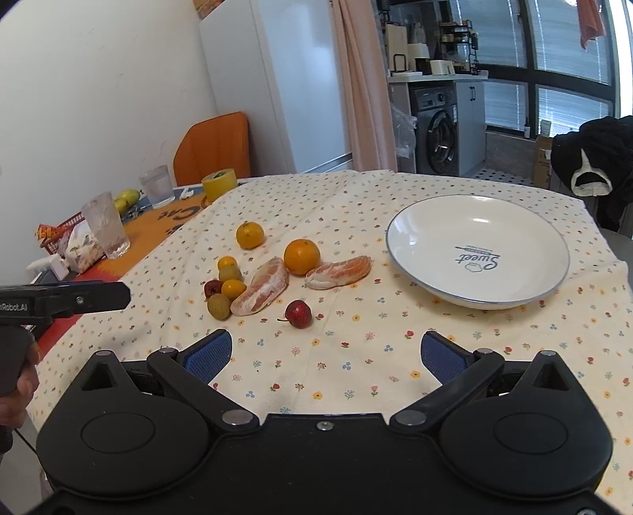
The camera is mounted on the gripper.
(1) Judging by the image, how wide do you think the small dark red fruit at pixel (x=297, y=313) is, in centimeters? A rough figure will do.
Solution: Something like 3 centimeters.
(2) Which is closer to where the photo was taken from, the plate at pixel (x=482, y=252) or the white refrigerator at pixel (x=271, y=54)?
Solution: The closer one is the plate.
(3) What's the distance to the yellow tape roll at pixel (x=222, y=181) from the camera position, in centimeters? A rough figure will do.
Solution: Close to 61 centimeters.
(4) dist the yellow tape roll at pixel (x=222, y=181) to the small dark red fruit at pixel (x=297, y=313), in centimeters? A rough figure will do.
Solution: Looks like 46 centimeters.
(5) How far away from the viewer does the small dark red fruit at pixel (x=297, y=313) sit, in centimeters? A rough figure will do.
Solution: Depth: 27 centimeters.
